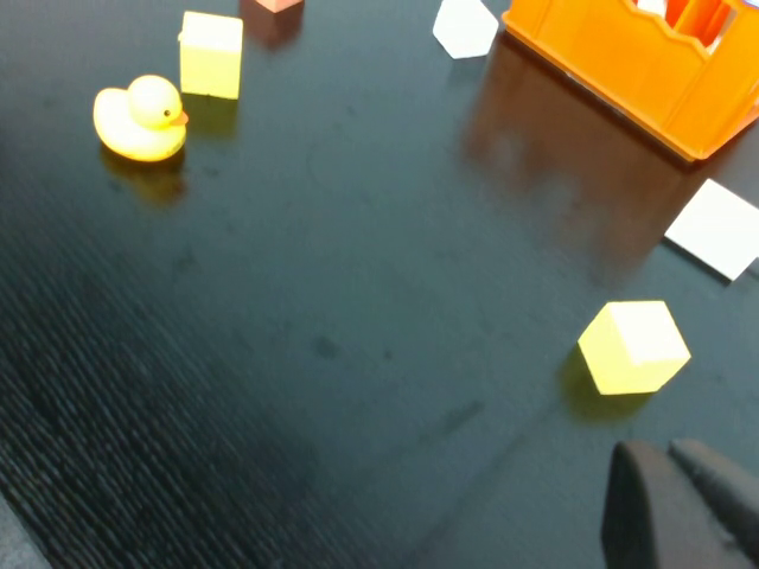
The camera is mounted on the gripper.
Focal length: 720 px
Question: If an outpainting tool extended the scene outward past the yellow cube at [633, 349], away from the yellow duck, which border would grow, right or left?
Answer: right

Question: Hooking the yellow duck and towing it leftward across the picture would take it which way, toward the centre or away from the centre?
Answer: away from the centre

